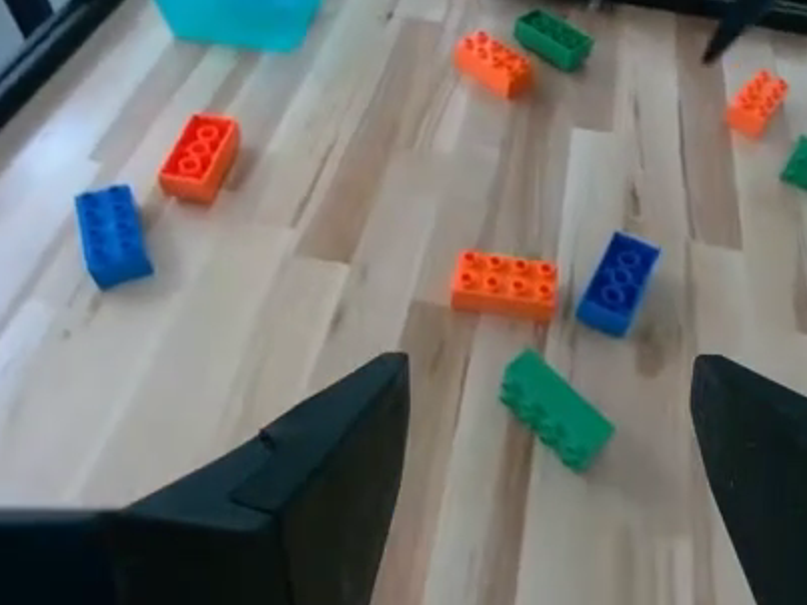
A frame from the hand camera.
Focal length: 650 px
Operator: Is the blue brick near (615, 287) skinnier than 2cm? Return a boolean.
Robot: false
Operator: Is the green block near (545, 401) narrow enough to fit in a gripper that opens to 5.8cm? Return a boolean.
Robot: true
Operator: The camera is staying still. Which way should the blue brick near (615, 287) move so it's centred from side to side in the photo?
Robot: left
Operator: Toward the green block near (545, 401), how far does the blue brick near (615, 287) need to go in each camera direction: left/right, up/down, forward/back? In cm, please. Positive means right and up and forward.
Robot: [-4.7, -5.9, -5.6]
Operator: Vertically in the image, from the green block near (545, 401) to the red-orange block near (505, 285): up or down?
Robot: up
